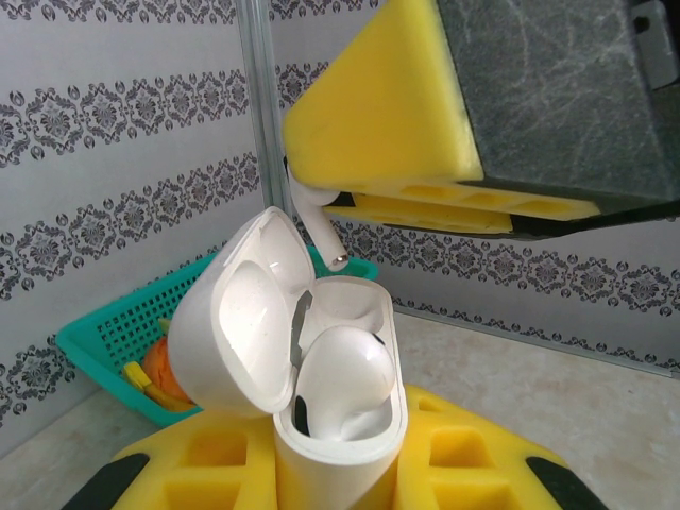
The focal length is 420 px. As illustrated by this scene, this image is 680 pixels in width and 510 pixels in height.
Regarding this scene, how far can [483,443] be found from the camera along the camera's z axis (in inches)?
2.53

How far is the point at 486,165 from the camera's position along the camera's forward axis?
6.7cm

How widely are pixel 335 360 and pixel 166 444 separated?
0.099 ft

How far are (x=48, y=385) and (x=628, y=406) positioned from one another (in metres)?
0.683

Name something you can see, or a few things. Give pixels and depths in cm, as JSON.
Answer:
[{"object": "case", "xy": [340, 424], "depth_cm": 6.3}]

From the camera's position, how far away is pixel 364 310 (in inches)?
3.63

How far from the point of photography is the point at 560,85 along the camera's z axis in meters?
0.067

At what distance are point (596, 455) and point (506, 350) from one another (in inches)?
6.84

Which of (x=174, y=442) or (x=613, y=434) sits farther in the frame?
(x=613, y=434)

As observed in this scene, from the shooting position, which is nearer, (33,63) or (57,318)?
(33,63)

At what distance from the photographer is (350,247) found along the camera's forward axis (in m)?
0.775

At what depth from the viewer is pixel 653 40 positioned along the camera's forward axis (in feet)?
0.233

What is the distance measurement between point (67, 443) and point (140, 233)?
0.272m

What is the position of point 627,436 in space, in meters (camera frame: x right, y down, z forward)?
(0.310, 0.187, 0.435)

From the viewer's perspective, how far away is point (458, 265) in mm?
678

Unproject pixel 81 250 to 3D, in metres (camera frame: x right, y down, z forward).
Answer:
(-0.311, -0.010, 0.513)

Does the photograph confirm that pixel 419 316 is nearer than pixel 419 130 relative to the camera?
No

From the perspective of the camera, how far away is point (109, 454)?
0.461 meters
